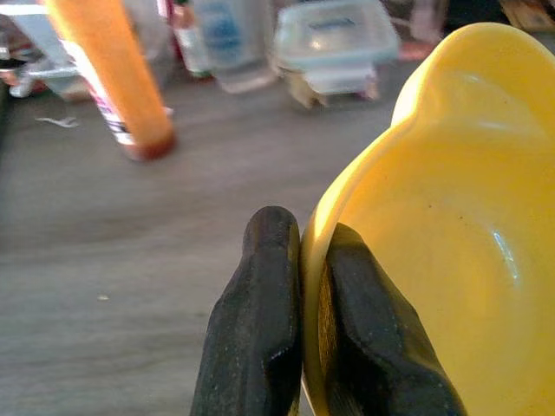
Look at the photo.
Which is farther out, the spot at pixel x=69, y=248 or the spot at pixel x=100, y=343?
spot at pixel x=69, y=248
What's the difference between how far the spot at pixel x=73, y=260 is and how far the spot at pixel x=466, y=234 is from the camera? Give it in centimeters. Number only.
12.7
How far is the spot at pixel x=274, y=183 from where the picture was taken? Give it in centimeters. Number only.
28.6
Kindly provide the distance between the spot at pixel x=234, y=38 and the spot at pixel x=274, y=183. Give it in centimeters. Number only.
18.8
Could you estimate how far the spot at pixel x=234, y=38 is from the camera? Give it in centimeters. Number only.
37.4
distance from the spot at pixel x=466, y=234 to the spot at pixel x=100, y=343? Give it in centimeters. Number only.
20.9
